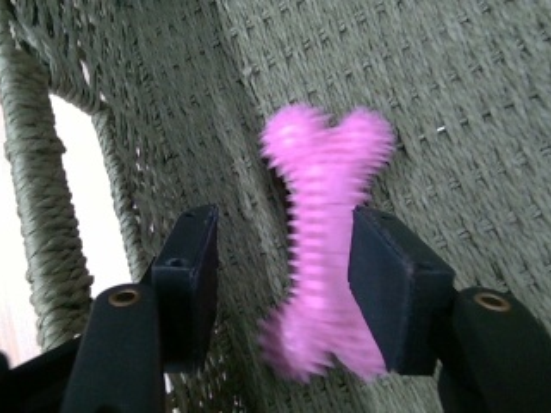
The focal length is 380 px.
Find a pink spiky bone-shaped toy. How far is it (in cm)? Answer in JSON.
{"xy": [324, 159], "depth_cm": 17.9}
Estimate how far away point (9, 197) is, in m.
0.256
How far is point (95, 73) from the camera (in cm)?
16.3
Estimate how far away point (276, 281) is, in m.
0.195
